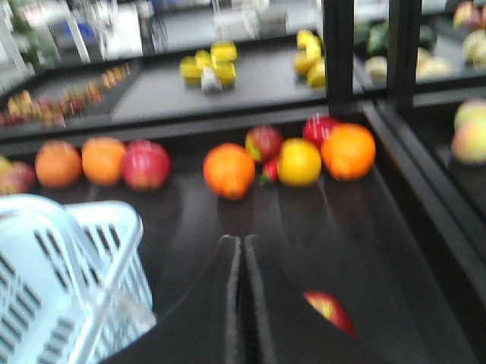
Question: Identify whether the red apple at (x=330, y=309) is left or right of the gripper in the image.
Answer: right

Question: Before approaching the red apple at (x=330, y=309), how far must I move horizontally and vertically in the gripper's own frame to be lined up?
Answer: 0.083 metres right / 0.187 metres down

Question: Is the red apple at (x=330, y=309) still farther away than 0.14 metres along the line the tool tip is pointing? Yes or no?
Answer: Yes

